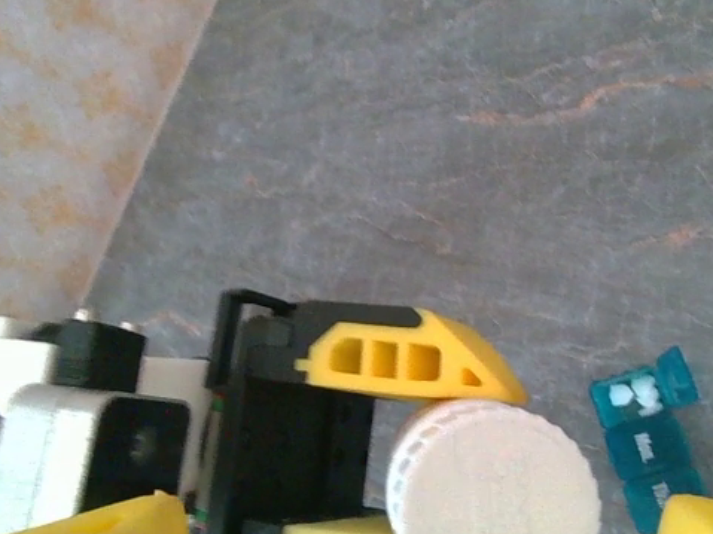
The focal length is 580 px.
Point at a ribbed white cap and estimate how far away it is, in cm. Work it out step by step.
Location: (493, 502)
Endpoints: (387, 510), (599, 510)
Span in pixels = 599 - 387 = 212 px
True span ~ 4.3 cm
Distance = focal length * true span / span in pixels = 580 * 4.3 / 212 = 11.8 cm
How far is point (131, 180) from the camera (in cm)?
65.8
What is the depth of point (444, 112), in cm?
44.6
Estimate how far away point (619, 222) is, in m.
0.365
